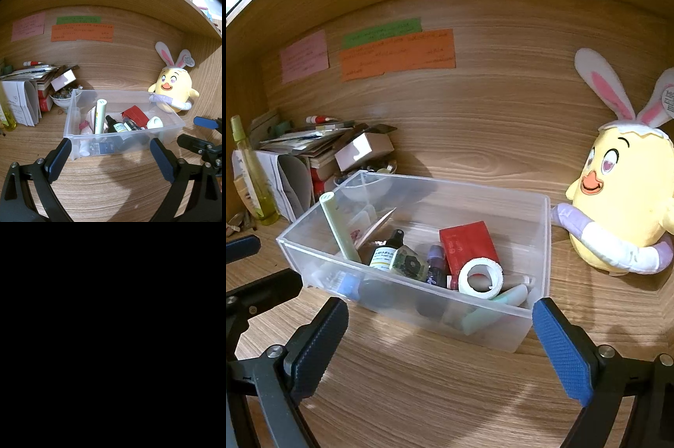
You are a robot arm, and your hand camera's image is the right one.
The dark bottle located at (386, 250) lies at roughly 23.7 cm from the camera.
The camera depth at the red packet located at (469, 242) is 27.1 cm.
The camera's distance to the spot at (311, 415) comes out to 13.1 cm.
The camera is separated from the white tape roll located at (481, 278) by 22.9 cm.
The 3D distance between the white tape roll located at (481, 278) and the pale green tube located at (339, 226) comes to 14.6 cm.
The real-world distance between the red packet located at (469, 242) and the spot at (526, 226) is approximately 7.7 cm.
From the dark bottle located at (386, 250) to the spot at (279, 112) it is 48.1 cm.
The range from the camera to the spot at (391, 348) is 19.5 cm.
